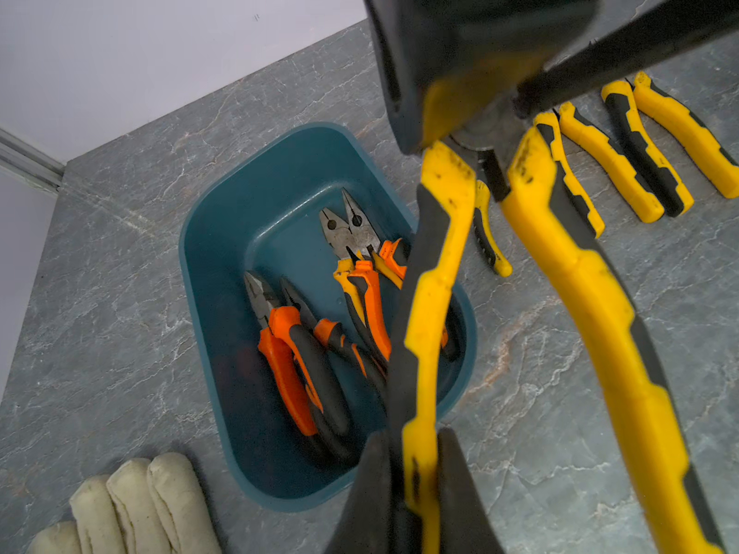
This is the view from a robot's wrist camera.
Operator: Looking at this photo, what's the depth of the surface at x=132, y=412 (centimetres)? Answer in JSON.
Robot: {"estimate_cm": 31.2}
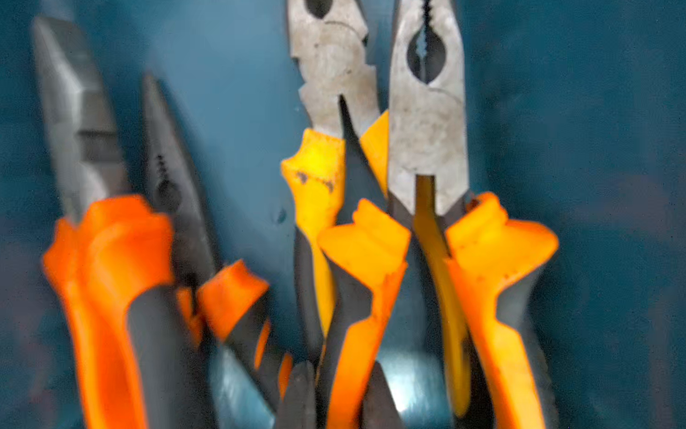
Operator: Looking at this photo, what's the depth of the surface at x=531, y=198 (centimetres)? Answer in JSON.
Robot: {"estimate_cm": 8.6}
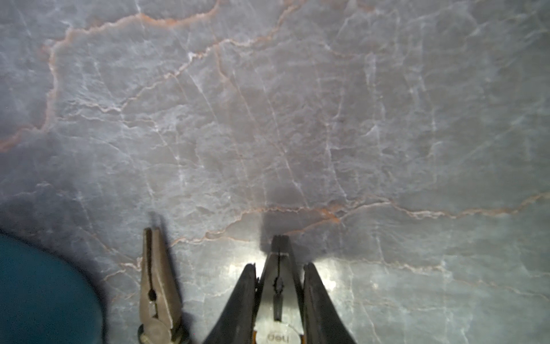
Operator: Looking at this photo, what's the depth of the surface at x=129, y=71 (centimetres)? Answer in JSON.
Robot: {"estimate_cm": 9.9}
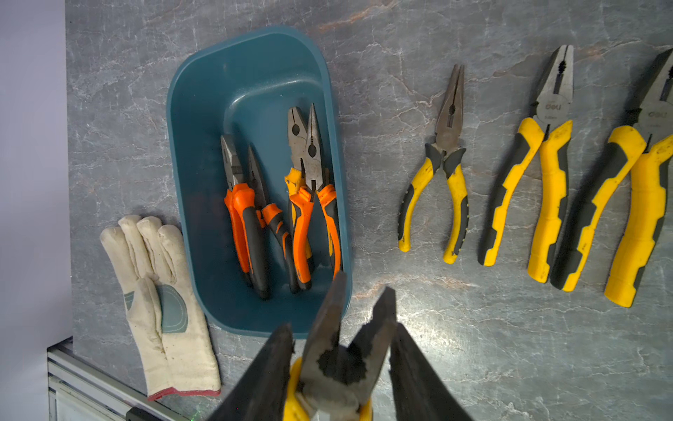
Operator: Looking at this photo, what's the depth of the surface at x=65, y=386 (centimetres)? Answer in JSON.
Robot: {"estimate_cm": 43.6}
